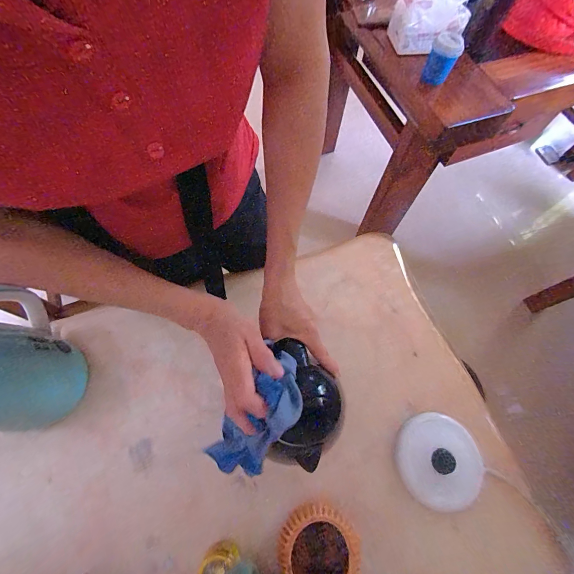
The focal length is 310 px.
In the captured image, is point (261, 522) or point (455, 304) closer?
point (261, 522)

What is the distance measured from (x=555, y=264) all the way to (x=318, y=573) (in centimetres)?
171.1

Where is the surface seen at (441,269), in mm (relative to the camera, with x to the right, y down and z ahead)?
(977, -112, 1946)

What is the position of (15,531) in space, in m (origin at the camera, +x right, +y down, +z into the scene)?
(-0.408, 0.367, 0.464)

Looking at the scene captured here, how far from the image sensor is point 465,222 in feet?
6.283

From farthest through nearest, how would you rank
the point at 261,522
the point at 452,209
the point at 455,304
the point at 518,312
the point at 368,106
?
the point at 452,209 > the point at 455,304 > the point at 518,312 > the point at 368,106 > the point at 261,522

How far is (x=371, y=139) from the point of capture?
1004 mm

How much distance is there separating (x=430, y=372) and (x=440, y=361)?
0.028 metres

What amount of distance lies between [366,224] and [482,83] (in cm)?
54.0

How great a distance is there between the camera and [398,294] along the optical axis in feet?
2.106

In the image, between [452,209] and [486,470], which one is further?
[452,209]

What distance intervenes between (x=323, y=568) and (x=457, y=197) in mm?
2083

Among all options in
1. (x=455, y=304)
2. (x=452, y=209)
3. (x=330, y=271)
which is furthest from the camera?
(x=452, y=209)

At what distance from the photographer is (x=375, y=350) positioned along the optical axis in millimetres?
603

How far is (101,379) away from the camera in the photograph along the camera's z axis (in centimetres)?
56.5

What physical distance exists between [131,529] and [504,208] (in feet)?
6.979

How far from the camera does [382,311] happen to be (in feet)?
2.071

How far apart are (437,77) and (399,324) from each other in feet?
1.764

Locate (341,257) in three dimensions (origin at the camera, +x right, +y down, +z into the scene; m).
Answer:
(0.120, -0.065, 0.675)

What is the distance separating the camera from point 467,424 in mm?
527

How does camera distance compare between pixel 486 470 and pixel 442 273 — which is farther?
pixel 442 273

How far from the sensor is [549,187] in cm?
159.2

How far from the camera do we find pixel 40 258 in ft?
0.956
